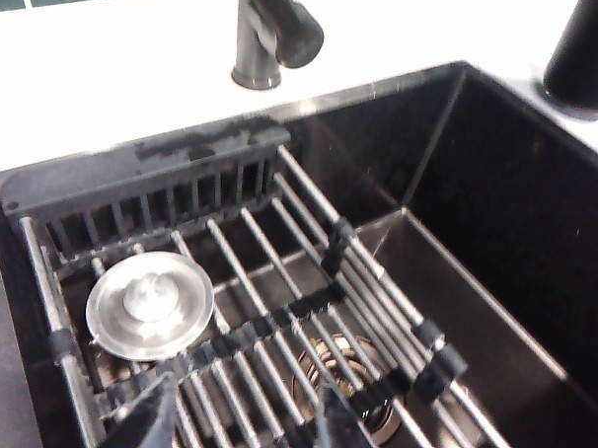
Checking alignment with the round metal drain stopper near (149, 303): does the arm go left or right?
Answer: Left
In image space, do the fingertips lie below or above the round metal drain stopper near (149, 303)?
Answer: Below
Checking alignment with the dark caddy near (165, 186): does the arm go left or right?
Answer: Left
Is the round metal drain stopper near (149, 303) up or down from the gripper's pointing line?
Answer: Down
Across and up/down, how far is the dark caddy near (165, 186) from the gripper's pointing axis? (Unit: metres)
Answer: Left 0.087 metres / down 0.066 metres
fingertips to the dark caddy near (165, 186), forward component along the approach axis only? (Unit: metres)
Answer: 0.237 metres
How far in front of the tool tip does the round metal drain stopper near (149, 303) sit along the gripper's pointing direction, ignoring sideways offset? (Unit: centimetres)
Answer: 17.5 centimetres
